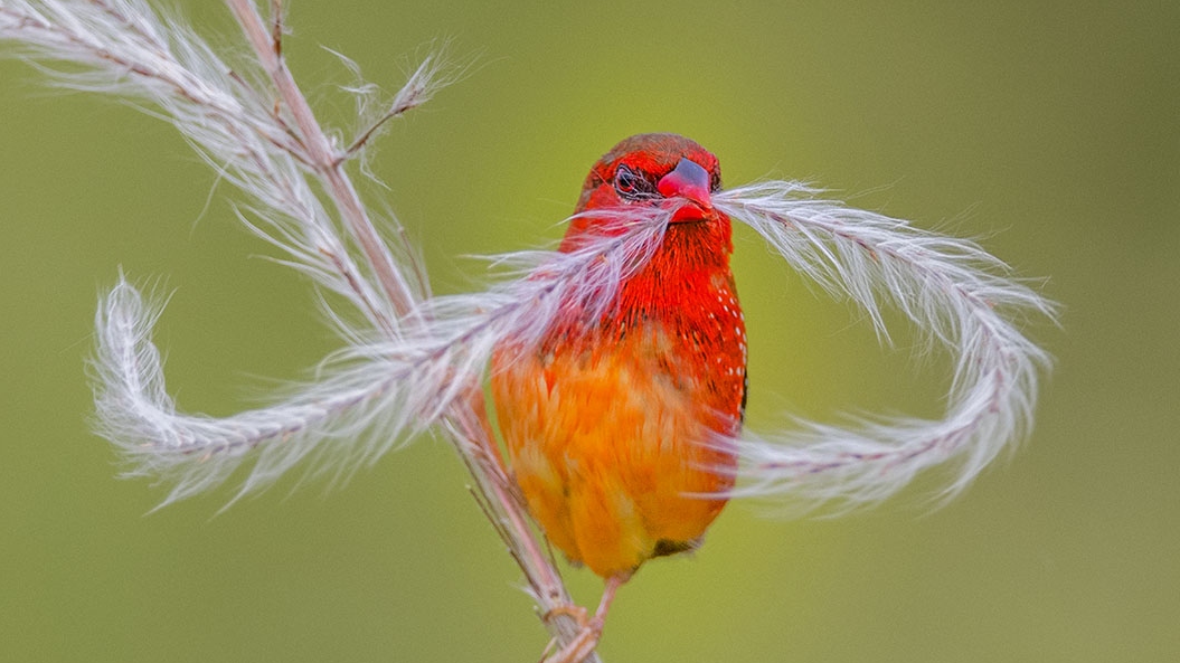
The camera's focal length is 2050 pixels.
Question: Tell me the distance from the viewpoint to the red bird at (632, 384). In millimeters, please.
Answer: I'd estimate 264mm.

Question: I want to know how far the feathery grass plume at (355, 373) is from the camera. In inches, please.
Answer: Approximately 8.5in.

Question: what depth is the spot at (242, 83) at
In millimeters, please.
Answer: Around 234mm.

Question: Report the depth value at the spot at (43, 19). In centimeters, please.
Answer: Somewhere near 22.2cm.

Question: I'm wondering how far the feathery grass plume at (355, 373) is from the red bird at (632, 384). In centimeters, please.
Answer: Roughly 5.8cm.

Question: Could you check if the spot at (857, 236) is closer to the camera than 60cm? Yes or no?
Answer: yes

